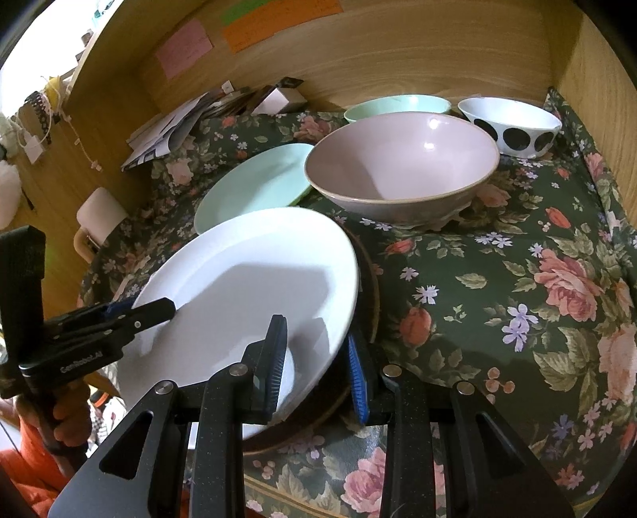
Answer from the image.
Of the surface at column 373, row 441 and the surface at column 152, row 435, the more remote from the camera is the surface at column 373, row 441.
Going straight from the surface at column 346, row 282 to the surface at column 130, row 317 covers 6.0 inches.
The surface at column 130, row 317 appears at a camera distance of 5.5 inches.
The photo places the surface at column 483, row 234 at a depth of 5.9 inches.
From the camera's viewpoint, the closer of the surface at column 249, row 144 and the surface at column 346, row 282 is the surface at column 346, row 282.
The distance separating the surface at column 249, row 144 and the surface at column 152, row 435 is roughly 14.4 inches.
The surface at column 224, row 308 is at a depth of 6.9 inches.
